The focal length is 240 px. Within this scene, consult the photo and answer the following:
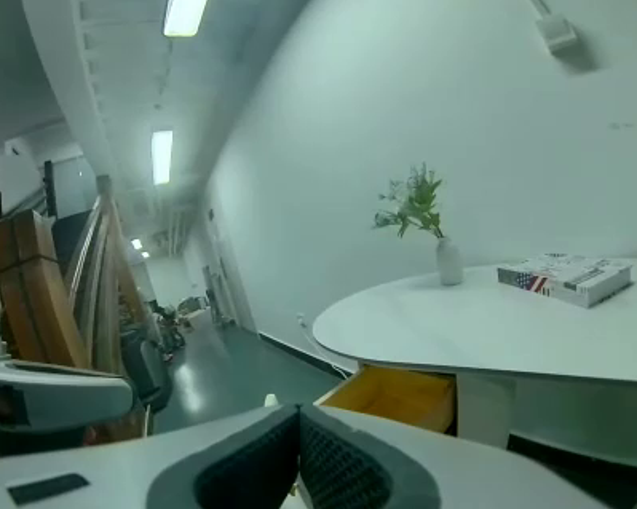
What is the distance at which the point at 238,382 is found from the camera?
185.9 centimetres

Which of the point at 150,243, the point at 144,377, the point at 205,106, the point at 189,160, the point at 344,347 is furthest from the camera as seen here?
the point at 150,243

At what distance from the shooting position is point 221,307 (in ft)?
12.909

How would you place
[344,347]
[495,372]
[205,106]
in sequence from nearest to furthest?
[495,372] → [344,347] → [205,106]

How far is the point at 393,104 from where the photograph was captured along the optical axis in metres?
0.852

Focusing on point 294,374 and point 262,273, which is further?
point 262,273

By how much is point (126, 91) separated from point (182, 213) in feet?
9.283

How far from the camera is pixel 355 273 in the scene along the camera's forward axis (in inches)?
48.92

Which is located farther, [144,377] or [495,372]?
[144,377]

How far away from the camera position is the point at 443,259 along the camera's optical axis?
0.613m

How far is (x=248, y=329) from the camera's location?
339.7cm

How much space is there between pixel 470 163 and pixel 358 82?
58.4 cm

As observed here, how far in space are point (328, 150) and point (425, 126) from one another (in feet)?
1.738

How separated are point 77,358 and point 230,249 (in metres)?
2.474

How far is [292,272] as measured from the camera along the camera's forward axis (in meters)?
1.787

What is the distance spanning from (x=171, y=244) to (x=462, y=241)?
4569mm

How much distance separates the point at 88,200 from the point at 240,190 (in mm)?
1746

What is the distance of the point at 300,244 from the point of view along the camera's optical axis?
160.8 cm

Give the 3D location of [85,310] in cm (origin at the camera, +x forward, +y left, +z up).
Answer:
(83.5, 110.0, -22.8)

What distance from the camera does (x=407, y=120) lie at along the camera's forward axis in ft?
2.713

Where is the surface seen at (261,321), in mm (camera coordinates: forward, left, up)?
(2693, 670, -777)

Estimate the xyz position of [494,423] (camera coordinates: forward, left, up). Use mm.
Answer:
(374, -378, -337)

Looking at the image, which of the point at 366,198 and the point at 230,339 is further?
the point at 230,339
